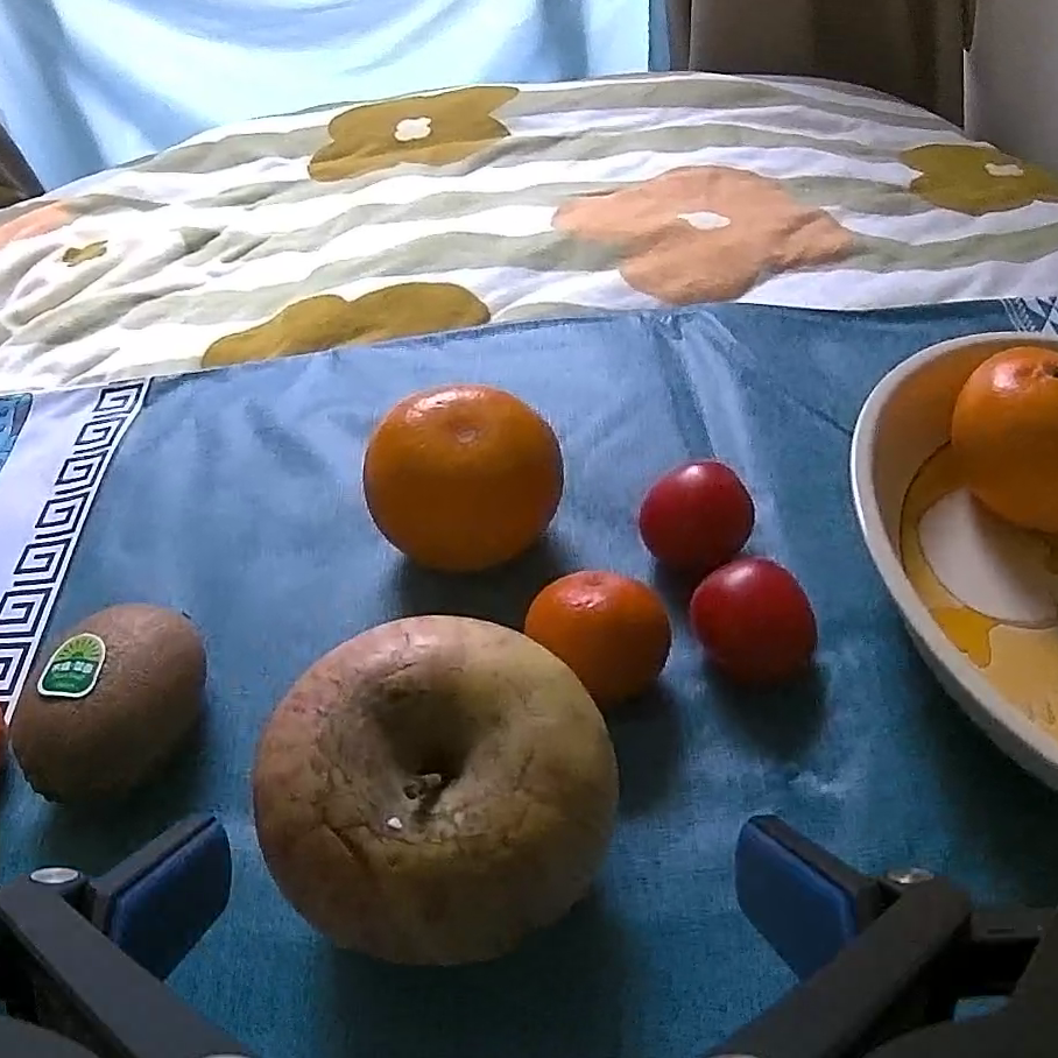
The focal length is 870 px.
Query: Looking at the brown apple, how wide is it? (in centimetres) Answer in JSON.
Result: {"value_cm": 6.9}
Query: Guess how far the blue cloth seen at (228,506) is from the lens. (in centimetres) Answer in JSON.
Result: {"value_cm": 29.8}
Query: closest to cam between the brown apple and the cream bowl? Answer in JSON.
Result: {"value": "brown apple"}
Query: How far are the cream bowl seen at (902,428) and the blue cloth seen at (228,506) from each other? (in centimetres) Answer in JSON.
Result: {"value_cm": 22.8}
